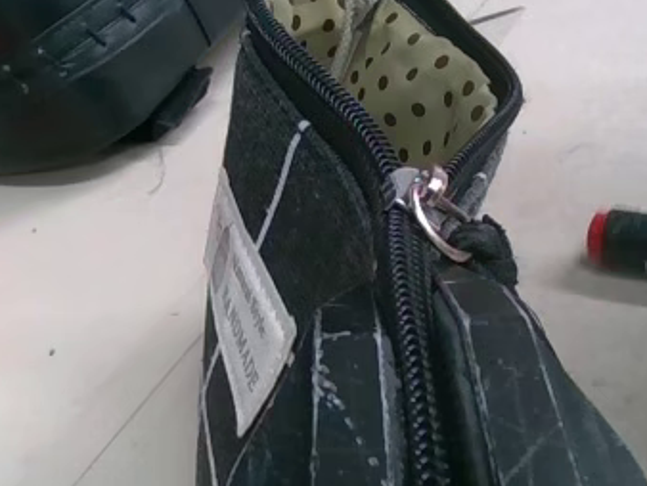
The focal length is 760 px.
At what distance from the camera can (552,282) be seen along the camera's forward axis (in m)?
0.237

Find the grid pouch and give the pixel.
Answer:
(374,381)

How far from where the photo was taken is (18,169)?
0.422m

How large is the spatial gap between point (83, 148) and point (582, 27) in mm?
263

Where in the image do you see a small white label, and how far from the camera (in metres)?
[244,303], 0.147 metres

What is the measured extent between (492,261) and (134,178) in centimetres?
31.9

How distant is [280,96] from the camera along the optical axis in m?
0.134

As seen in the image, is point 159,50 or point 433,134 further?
point 159,50

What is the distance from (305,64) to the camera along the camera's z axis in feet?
0.422

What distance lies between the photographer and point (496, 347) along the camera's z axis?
0.069 meters

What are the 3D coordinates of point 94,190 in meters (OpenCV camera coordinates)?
(-0.117, -0.027, 0.390)

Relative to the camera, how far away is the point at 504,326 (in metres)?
0.072

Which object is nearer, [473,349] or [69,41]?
[473,349]

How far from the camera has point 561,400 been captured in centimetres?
6.6

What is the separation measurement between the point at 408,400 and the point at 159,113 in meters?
0.348

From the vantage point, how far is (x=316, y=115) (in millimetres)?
120

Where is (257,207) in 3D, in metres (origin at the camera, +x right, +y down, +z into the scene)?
(-0.012, -0.007, 0.143)

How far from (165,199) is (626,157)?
8.03 inches

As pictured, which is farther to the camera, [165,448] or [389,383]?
[165,448]
